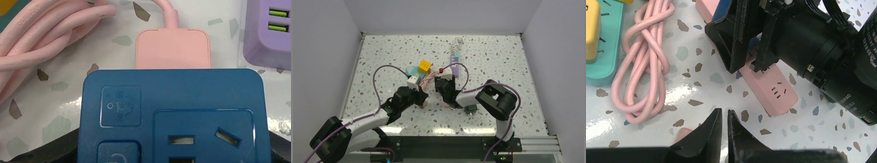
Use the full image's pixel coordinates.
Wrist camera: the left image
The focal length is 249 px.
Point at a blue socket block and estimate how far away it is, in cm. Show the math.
Location: (172, 148)
Opposite edges: (79, 149), (269, 149)
Size in the image = 269 - 79 = 190 px
Actual size: about 6.3 cm
Depth = focal length * actual size / size in the image = 249 * 6.3 / 190 = 8.3 cm
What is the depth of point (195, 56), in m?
0.149
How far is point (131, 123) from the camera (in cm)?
8.4
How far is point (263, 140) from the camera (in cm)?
8.4
